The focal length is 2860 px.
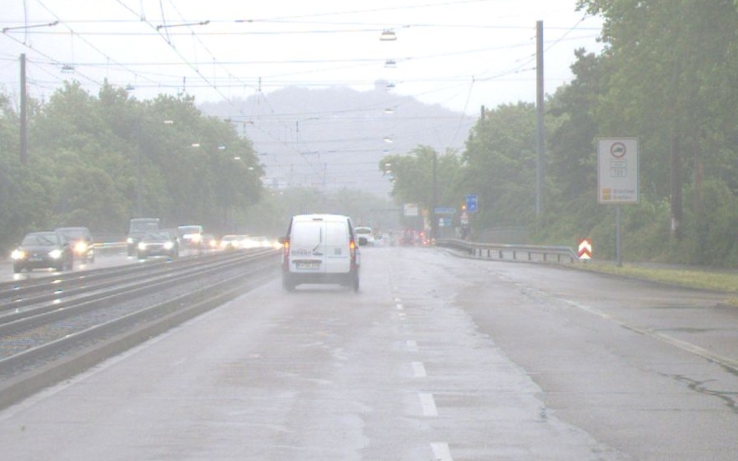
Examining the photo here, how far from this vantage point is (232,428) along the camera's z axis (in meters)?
21.4

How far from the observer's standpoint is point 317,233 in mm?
64901

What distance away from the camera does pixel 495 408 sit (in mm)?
24160

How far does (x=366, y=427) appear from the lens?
70.6 feet

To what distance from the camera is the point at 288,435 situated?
67.4 ft

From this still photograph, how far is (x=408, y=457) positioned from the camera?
1911 centimetres

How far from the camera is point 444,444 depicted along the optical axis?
790 inches
